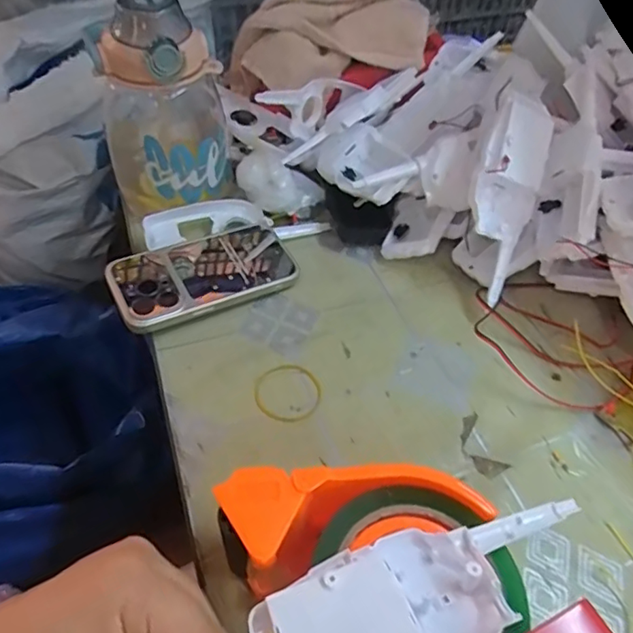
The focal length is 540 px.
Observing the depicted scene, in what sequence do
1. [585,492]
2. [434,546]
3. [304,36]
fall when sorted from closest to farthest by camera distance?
1. [434,546]
2. [585,492]
3. [304,36]

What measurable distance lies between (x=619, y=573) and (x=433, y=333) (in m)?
0.198

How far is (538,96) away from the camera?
1.628ft

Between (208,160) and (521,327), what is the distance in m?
0.305

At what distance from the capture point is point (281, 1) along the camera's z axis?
502 mm

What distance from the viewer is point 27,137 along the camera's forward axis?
618 millimetres

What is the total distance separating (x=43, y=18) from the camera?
2.263 feet

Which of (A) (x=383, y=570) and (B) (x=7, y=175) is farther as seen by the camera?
(B) (x=7, y=175)

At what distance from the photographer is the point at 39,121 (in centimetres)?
61.6

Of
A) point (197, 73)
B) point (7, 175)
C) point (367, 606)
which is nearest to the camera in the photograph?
point (367, 606)

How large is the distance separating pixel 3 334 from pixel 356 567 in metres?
0.514

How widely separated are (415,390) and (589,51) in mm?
328

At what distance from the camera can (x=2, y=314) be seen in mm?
654

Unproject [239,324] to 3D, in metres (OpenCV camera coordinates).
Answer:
(-0.062, 0.006, 0.438)

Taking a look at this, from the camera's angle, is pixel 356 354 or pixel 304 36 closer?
pixel 356 354

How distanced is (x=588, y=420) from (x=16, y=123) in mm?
646

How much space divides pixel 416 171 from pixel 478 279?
0.107m

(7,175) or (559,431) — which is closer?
(559,431)

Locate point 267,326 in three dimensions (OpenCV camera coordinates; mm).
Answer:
(-39, 8, 439)

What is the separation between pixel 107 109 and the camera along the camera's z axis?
0.631 meters

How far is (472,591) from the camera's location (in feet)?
0.840

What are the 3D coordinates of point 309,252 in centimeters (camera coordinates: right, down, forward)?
(-0.7, -6.0, 50.7)

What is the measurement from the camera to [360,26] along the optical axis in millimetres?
532
